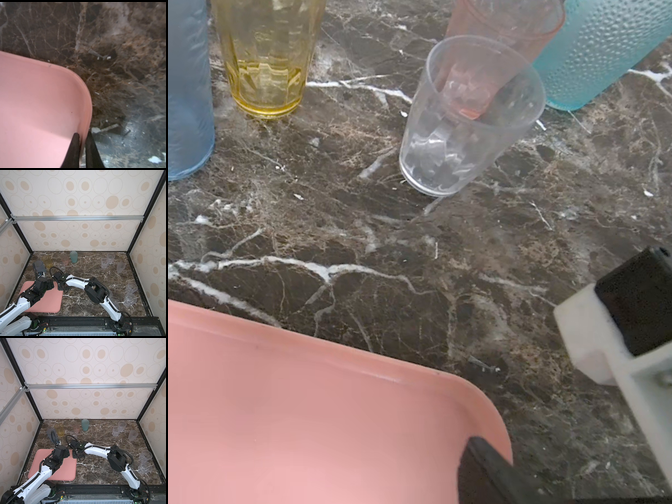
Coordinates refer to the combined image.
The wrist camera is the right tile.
**Question:** Tell which is farther away: the spot at (265, 309) or the spot at (475, 268).
(A) the spot at (475, 268)
(B) the spot at (265, 309)
**Answer:** A

**Question:** Tell which is farther away: the spot at (538, 270) or the spot at (291, 263).
(A) the spot at (291, 263)
(B) the spot at (538, 270)
**Answer:** B

**Question:** Tell which is farther away: the spot at (186, 138) or the spot at (501, 266).
(A) the spot at (501, 266)
(B) the spot at (186, 138)
**Answer:** A

**Question:** Find the real distance, not the image one, between the spot at (186, 138) and the spot at (291, 263).
(A) 163 millimetres
(B) 99 millimetres
(C) 269 millimetres
**Answer:** B

